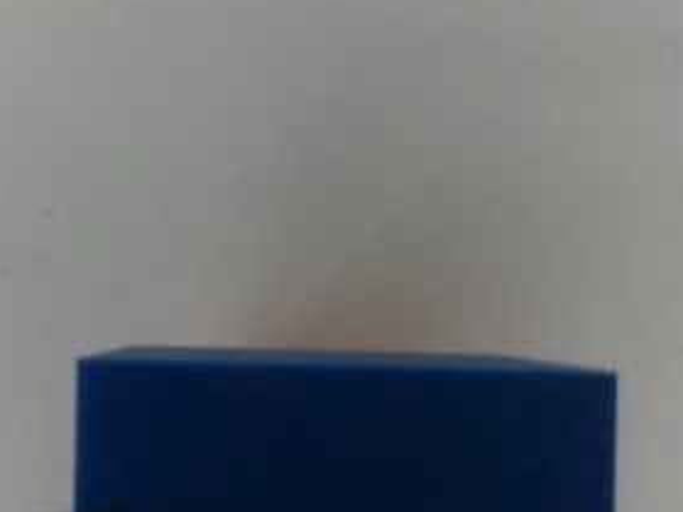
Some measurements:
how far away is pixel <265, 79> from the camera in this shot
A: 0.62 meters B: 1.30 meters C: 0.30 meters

C: 0.30 meters

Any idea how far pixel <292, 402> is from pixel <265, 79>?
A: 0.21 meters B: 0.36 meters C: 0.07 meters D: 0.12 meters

A: 0.21 meters

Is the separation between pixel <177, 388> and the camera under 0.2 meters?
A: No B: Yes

B: Yes

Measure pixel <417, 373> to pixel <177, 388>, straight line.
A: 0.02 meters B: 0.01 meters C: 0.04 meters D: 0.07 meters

A: 0.02 meters

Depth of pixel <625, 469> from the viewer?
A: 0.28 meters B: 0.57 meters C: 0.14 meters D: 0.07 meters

A: 0.28 meters

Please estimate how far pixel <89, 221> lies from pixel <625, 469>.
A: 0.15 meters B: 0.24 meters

A: 0.15 meters

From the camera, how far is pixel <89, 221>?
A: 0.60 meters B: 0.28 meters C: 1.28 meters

B: 0.28 meters

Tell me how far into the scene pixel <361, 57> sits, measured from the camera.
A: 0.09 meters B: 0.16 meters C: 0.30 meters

C: 0.30 meters

